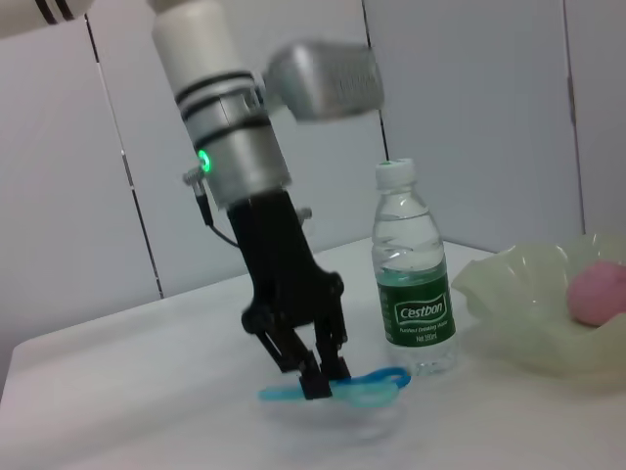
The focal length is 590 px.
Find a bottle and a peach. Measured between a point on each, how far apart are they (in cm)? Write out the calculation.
Bottle: at (413, 275), depth ≈ 47.2 cm
Peach: at (597, 295), depth ≈ 50.9 cm
Gap in the image plane ≈ 16.3 cm
Depth gap = 50.9 − 47.2 = 3.7 cm
Distance = √(gap in the image plane² + depth gap²) = √(16.3² + 3.7²) = 16.7 cm
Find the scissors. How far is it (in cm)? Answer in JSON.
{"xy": [352, 387], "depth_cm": 39.3}
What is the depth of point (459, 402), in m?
0.451
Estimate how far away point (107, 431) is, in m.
0.511
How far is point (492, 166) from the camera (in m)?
0.742
